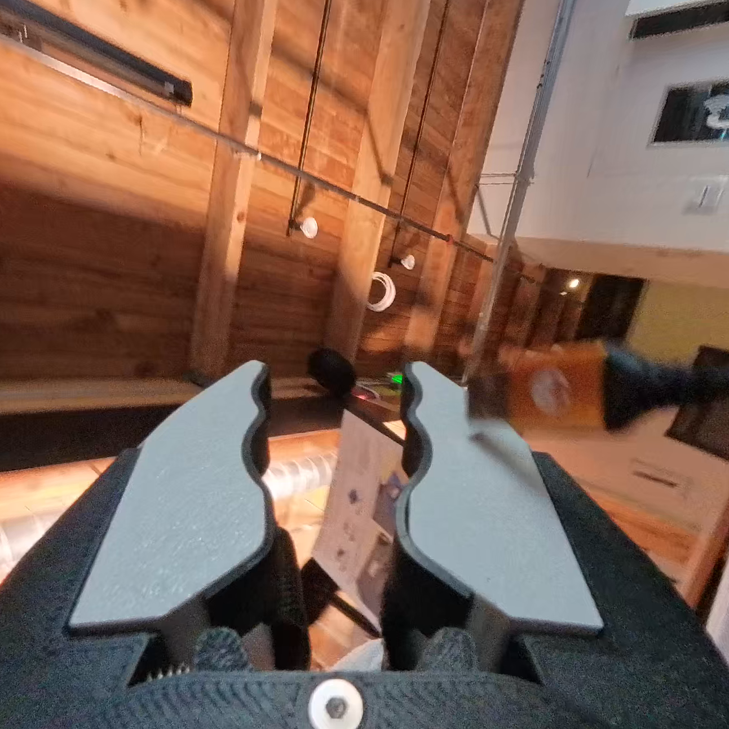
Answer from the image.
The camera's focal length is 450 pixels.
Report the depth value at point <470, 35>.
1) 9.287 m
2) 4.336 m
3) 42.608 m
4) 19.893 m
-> 2) 4.336 m
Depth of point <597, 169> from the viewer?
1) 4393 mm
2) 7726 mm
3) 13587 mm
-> 1) 4393 mm
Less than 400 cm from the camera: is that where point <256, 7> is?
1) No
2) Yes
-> 2) Yes
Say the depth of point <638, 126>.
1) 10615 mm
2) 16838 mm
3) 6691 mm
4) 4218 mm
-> 4) 4218 mm
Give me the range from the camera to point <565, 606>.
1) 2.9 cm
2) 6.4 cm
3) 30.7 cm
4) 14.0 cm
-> 2) 6.4 cm
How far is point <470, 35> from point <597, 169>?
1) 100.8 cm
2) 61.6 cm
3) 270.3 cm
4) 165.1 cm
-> 4) 165.1 cm
